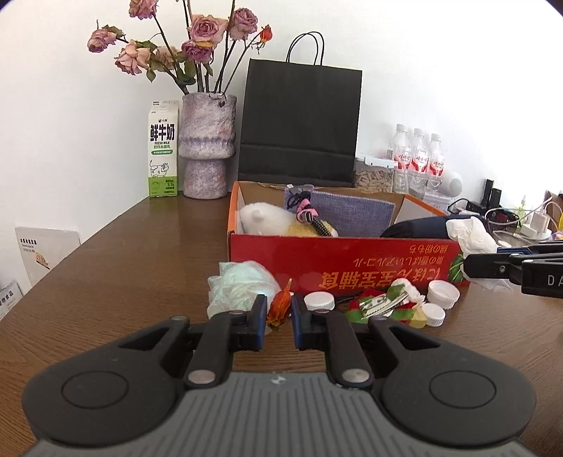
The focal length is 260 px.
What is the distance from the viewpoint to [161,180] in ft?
1.879

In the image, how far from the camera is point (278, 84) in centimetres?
50.3

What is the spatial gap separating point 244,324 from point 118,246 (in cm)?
32.5

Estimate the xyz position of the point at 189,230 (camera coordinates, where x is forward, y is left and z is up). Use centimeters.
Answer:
(41.4, 14.7, 0.9)

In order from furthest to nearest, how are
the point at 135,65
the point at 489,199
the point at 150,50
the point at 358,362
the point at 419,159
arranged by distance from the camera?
the point at 489,199, the point at 419,159, the point at 150,50, the point at 135,65, the point at 358,362

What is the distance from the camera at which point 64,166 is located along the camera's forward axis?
0.621 meters

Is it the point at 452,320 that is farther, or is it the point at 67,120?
the point at 67,120

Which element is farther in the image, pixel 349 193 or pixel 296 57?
pixel 296 57

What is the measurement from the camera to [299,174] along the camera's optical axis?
572 millimetres

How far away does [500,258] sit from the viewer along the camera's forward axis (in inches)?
5.50

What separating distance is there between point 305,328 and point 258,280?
10.2 centimetres

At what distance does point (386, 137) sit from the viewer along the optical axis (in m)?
0.652

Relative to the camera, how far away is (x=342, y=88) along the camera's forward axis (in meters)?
0.500

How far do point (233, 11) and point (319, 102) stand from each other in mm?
275

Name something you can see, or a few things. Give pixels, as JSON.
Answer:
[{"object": "orange wrapper", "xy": [280, 309]}]

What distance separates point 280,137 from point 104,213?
1.934 ft

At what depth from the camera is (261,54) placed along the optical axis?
1.820 ft

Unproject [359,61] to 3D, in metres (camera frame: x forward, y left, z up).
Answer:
(0.569, -0.213, 0.466)
